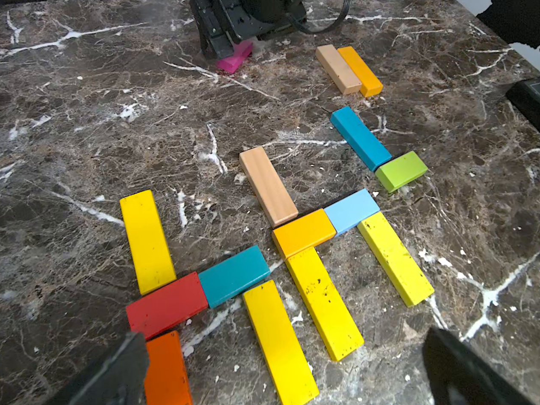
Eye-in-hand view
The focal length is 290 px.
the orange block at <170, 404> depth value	208mm.
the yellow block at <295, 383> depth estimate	225mm.
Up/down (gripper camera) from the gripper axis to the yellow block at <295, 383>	Down.
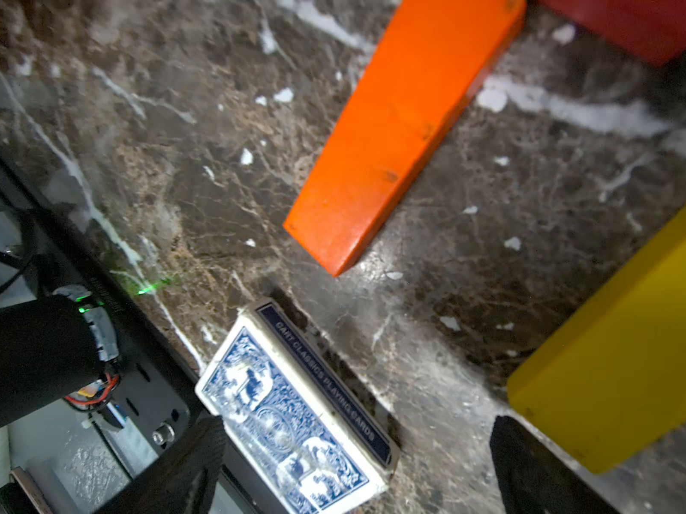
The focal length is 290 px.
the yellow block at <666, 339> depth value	70mm.
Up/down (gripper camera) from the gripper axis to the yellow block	Up.
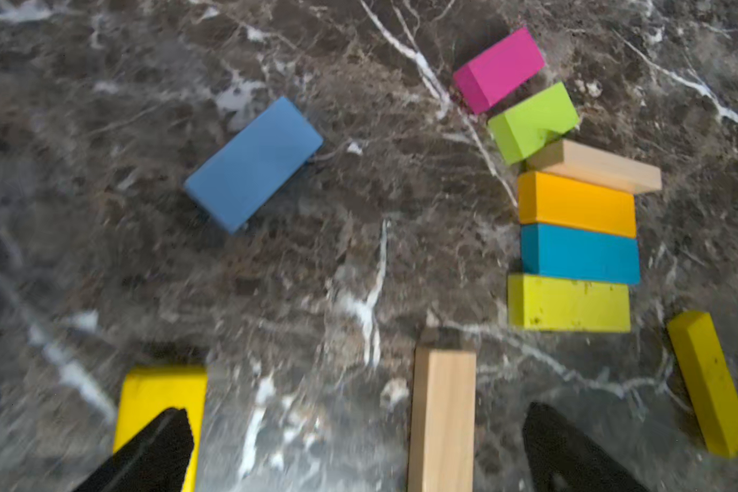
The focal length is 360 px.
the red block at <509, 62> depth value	229mm.
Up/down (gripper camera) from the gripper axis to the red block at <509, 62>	Up.
